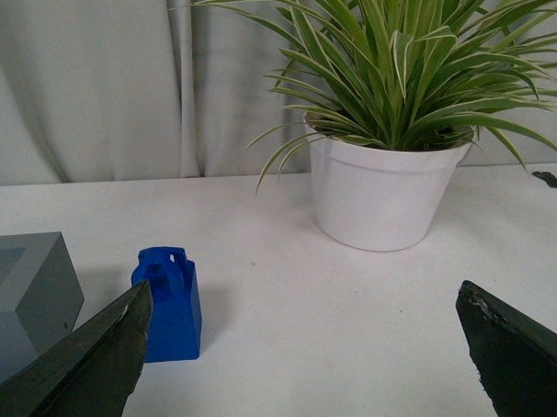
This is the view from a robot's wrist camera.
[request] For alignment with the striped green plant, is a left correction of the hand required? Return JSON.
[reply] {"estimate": false}
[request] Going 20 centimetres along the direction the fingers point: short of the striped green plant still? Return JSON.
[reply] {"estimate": true}
